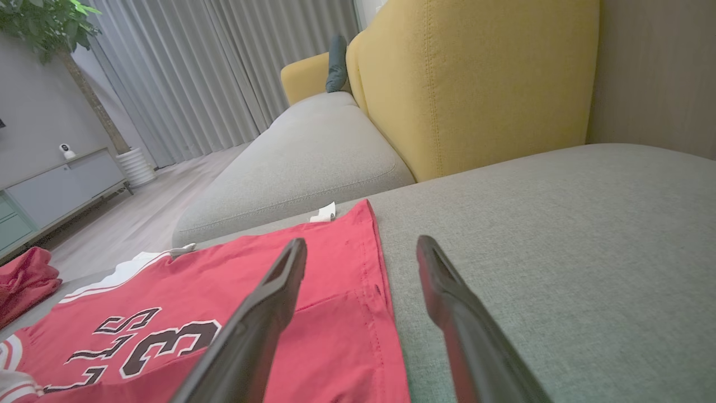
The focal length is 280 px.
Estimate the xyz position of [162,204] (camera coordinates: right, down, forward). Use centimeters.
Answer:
(-149.5, -14.9, 207.9)

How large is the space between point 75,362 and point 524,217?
41.9 cm

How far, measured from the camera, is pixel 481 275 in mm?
204

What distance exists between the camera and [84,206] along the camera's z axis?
219.1 centimetres

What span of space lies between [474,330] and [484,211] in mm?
233

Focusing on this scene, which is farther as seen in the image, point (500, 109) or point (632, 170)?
point (500, 109)

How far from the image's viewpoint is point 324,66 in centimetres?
244.2

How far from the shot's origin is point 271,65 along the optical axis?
127.66 inches

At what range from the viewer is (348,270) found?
238 mm

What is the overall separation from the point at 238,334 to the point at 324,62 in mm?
2784

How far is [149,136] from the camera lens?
349.7cm

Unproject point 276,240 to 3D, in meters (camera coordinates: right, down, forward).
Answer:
(-0.095, 0.020, 0.319)

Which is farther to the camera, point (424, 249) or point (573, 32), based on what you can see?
point (573, 32)

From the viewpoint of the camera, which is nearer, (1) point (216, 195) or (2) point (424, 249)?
(2) point (424, 249)

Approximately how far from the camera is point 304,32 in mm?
3110

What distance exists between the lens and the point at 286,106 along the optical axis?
11.387 ft

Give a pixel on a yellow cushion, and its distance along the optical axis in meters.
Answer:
(475, 84), 0.434 meters

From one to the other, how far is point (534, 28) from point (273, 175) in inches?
21.74
